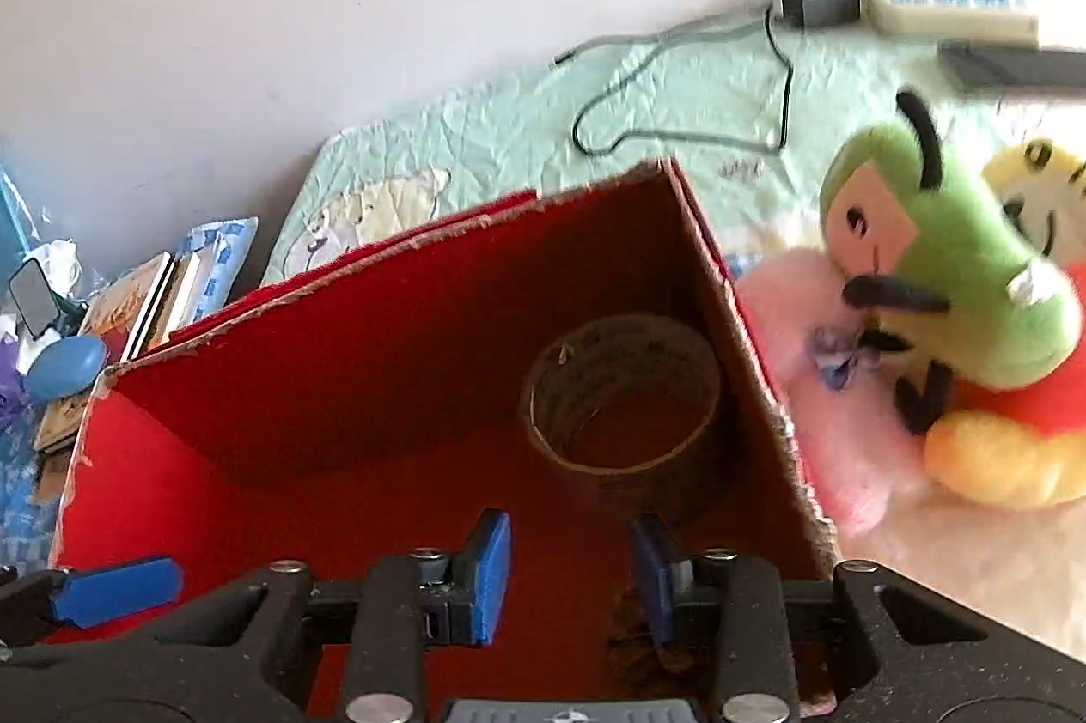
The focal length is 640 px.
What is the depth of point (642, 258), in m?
0.260
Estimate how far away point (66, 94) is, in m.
0.527
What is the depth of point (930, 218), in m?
0.202
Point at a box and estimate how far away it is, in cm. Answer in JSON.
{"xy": [339, 421], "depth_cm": 31.8}
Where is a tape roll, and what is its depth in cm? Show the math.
Location: (612, 359)
Opposite edges: (620, 515), (623, 315)
Span in the image = sqrt((623 - 620)^2 + (515 - 315)^2) = 200 px
True span ≈ 8.9 cm
Distance from the camera = focal length * true span / span in the image = 640 * 8.9 / 200 = 28.5 cm
